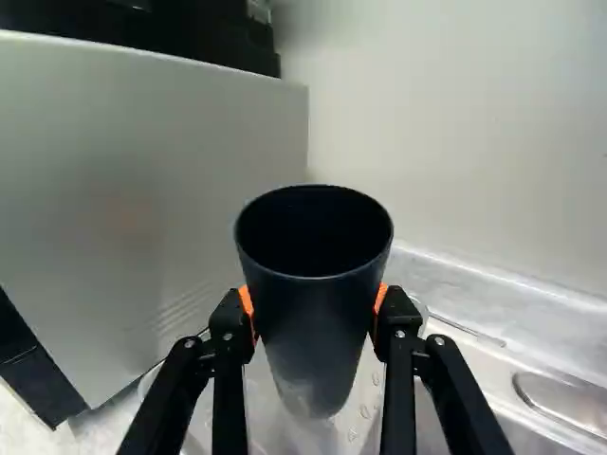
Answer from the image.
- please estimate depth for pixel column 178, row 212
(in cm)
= 21.9
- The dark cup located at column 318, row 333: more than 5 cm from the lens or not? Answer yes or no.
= yes
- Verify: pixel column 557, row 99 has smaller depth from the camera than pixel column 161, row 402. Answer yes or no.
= no
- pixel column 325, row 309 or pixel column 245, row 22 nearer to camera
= pixel column 325, row 309
